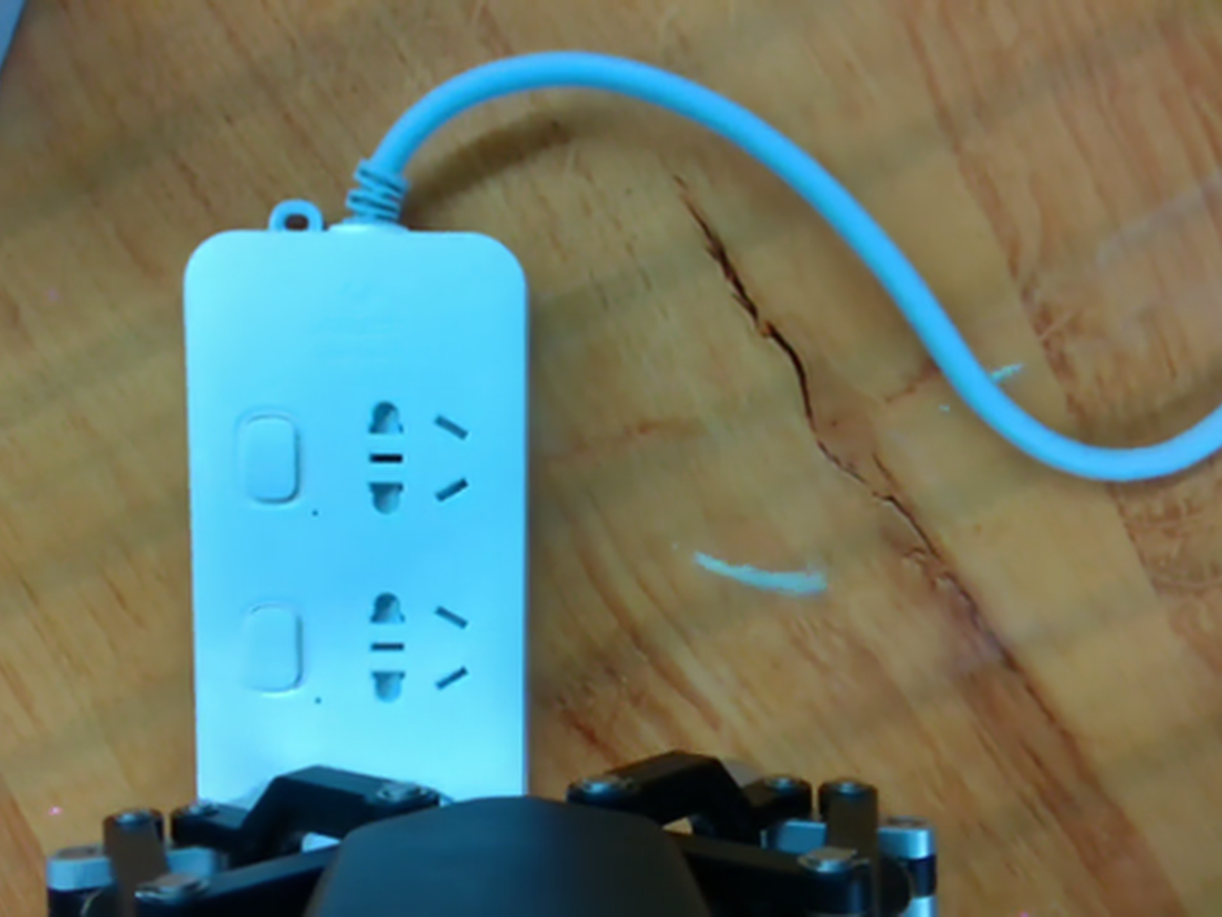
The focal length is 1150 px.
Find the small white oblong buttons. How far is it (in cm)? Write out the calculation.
Location: (273, 464)
Edges: (268, 416), (268, 503)
Span in the image = 503 - 416 = 87 px
True span ≈ 1.9 cm
Depth = focal length * true span / span in the image = 1150 * 1.9 / 87 = 25.1 cm
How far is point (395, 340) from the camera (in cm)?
24.8
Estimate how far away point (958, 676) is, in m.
0.283
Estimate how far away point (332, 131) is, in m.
0.272
